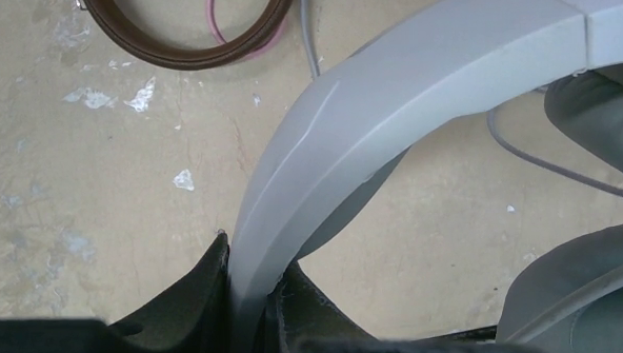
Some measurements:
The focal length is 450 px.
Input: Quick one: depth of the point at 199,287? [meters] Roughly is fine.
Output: Maybe 0.10 m.
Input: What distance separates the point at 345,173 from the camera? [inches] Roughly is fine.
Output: Estimated at 3 in.
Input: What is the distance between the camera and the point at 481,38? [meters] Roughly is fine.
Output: Estimated at 0.08 m.
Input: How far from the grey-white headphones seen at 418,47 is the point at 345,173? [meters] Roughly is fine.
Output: The distance is about 0.03 m.
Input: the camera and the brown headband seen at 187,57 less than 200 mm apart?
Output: no
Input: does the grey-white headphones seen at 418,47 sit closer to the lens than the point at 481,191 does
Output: yes
